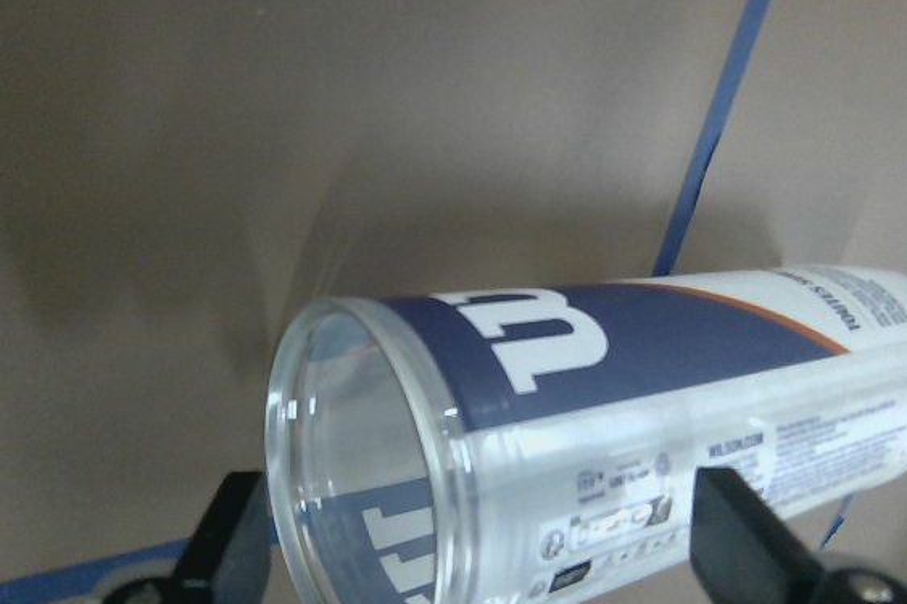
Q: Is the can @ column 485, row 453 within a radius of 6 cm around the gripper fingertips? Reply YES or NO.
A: YES
